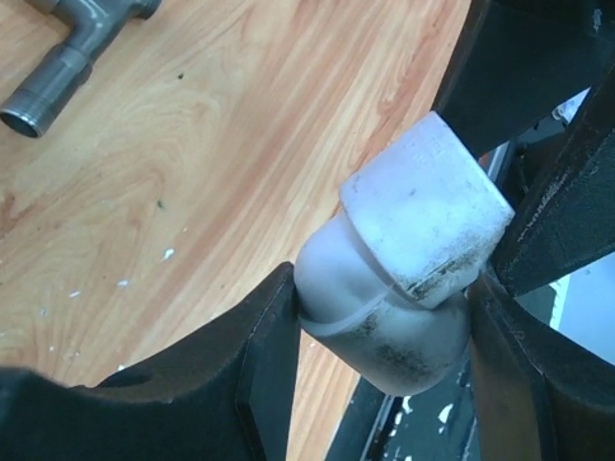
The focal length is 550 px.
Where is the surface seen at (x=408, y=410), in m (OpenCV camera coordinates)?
(0.067, 0.118, 0.357)

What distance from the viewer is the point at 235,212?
0.322 m

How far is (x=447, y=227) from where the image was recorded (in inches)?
4.38

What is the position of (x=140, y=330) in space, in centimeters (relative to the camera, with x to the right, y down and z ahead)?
(-7.9, 4.8, 28.4)

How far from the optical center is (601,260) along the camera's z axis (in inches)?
20.30

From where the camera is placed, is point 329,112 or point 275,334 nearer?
point 275,334

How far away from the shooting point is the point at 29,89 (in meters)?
0.263

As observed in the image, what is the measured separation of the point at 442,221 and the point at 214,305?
8.35 inches

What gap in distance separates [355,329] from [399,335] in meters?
0.010

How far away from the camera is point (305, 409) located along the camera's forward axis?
31.9 centimetres

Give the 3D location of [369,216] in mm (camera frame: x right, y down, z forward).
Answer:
(13, -3, 116)

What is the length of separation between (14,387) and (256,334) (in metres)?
0.060

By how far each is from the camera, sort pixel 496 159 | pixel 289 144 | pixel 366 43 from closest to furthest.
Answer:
1. pixel 289 144
2. pixel 366 43
3. pixel 496 159

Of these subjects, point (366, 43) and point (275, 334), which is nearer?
point (275, 334)

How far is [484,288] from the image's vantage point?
0.402 ft

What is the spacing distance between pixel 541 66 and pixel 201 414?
0.095 metres

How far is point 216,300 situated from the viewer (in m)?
0.306

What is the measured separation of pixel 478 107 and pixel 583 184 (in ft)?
0.100

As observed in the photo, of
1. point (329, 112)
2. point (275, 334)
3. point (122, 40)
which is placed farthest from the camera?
point (329, 112)

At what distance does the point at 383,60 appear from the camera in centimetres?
41.1

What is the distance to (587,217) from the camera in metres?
0.109

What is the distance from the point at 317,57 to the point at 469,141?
273 mm

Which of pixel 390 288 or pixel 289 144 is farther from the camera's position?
pixel 289 144
